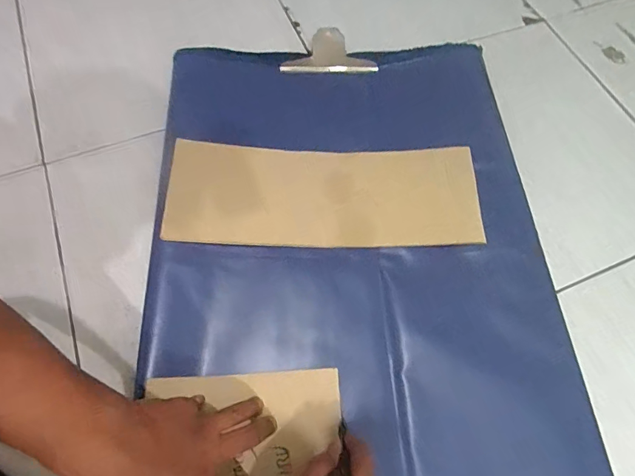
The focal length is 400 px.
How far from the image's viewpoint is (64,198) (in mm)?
514

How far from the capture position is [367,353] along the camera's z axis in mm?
436

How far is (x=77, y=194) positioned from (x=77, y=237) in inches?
2.40

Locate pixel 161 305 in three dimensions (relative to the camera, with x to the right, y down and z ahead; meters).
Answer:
(-0.173, 0.075, 0.446)

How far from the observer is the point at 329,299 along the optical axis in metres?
0.463

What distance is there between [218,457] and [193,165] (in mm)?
321

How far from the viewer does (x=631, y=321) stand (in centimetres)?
51.5

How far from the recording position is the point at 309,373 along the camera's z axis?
0.416 metres

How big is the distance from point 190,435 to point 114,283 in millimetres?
216

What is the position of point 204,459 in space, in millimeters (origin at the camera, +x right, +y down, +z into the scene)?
(-90, 176, 319)

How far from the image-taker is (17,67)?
109.9 centimetres

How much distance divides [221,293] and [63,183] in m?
0.268

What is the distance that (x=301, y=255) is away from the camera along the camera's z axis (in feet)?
1.565

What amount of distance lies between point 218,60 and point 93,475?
50.6 centimetres

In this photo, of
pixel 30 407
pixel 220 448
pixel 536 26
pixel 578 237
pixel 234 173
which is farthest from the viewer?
pixel 578 237

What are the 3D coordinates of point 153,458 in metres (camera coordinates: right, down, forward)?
(-0.120, 0.162, 0.295)

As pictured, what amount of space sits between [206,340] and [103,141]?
306 mm

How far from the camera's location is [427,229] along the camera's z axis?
479mm

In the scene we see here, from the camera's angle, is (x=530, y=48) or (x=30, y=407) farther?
(x=530, y=48)

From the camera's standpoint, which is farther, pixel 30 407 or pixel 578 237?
pixel 578 237

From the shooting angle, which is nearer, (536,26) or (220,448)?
(220,448)

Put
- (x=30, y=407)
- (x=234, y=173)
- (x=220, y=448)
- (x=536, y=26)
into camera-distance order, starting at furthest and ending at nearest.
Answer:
1. (x=536, y=26)
2. (x=234, y=173)
3. (x=220, y=448)
4. (x=30, y=407)

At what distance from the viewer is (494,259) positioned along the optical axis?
0.468m
